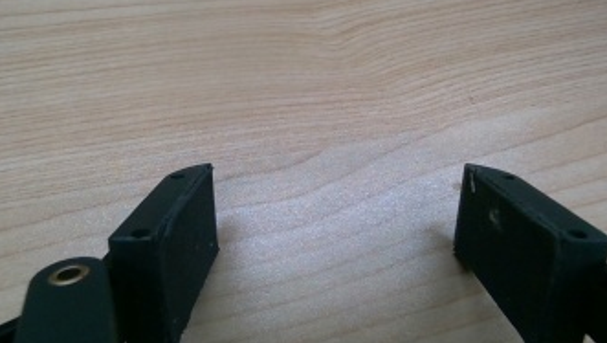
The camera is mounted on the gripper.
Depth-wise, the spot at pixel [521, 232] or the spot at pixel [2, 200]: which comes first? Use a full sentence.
Depth-wise, of the spot at pixel [521, 232] and the spot at pixel [2, 200], the nearer is the spot at pixel [521, 232].

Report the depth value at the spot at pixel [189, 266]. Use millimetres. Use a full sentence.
From the viewpoint of this photo, the spot at pixel [189, 266] is 74 millimetres away.

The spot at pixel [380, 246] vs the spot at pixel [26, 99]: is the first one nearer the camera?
Yes

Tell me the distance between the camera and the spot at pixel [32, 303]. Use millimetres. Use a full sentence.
The range from the camera to the spot at pixel [32, 303] is 55 millimetres.

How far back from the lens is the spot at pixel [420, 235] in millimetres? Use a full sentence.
Looking through the camera, the spot at pixel [420, 235] is about 107 millimetres away.

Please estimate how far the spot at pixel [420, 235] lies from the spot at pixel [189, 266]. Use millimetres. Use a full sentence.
The spot at pixel [189, 266] lies at a distance from the spot at pixel [420, 235] of about 62 millimetres.

